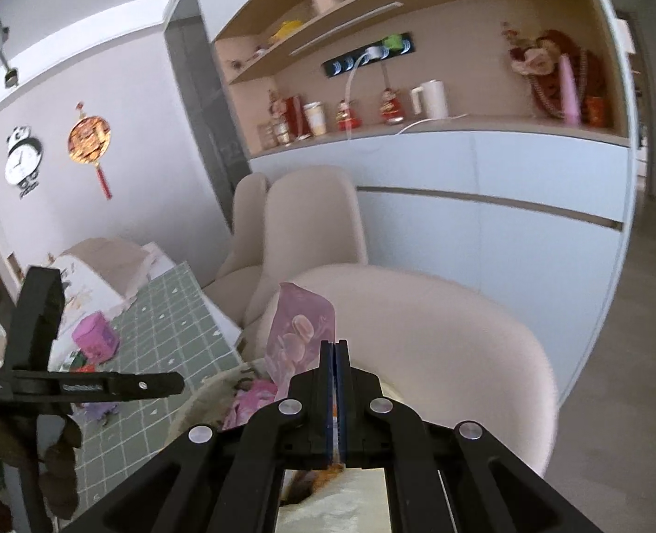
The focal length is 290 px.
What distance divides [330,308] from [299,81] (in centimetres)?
154.8

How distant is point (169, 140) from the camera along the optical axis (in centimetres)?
188.8

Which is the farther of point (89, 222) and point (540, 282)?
point (89, 222)

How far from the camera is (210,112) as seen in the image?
5.183 feet

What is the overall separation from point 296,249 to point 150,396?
0.89 metres

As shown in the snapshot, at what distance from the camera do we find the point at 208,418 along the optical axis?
0.27 meters

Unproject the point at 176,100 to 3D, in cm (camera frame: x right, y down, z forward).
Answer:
(-122.3, -136.0, 181.4)

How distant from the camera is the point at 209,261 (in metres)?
2.37

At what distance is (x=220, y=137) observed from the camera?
5.423 feet

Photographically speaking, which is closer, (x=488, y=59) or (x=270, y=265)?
(x=488, y=59)

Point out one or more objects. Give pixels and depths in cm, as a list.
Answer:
- pale pink pouch (297, 333): 15.1 cm
- pink box (95, 337): 43.4 cm

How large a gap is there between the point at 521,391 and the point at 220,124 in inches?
75.73

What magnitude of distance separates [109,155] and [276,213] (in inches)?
67.85

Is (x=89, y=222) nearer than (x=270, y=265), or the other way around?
(x=270, y=265)

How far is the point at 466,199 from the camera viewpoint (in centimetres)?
71.6

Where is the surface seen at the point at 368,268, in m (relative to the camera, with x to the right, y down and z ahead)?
(0.042, 0.002, 0.296)

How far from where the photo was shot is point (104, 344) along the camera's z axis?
452mm

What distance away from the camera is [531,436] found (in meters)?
0.16
